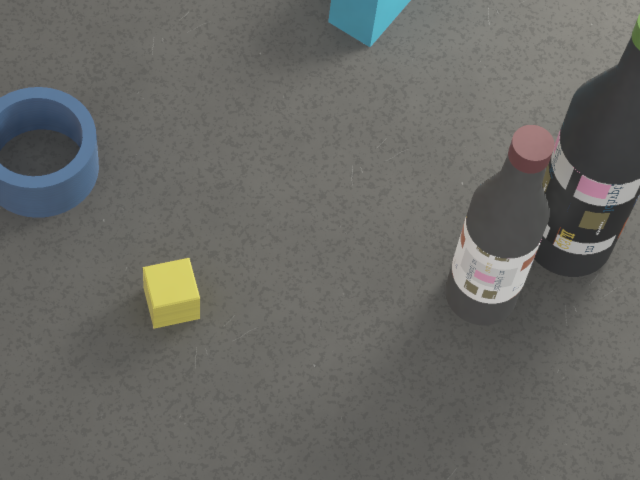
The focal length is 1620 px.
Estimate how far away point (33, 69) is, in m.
1.415
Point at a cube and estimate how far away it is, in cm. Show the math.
Location: (171, 293)
Opposite edges: (165, 263), (178, 322)
Size in the image = sqrt((178 - 165)**2 + (322 - 263)**2) = 60 px
Physical size ~ 4.9 cm
Distance from the camera = focal length * physical size / size in the image = 1620 * 4.9 / 60 = 132.3 cm
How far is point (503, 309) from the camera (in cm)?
130.7
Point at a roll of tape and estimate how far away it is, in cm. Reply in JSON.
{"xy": [62, 182], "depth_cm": 130.7}
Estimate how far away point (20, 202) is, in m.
1.324
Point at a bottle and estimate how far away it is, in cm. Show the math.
Location: (502, 232)
Opposite edges: (467, 212), (541, 236)
Size in the image = sqrt((541 - 467)**2 + (236 - 212)**2) = 78 px
Physical size ~ 5.8 cm
Distance from the camera = focal length * physical size / size in the image = 1620 * 5.8 / 78 = 120.5 cm
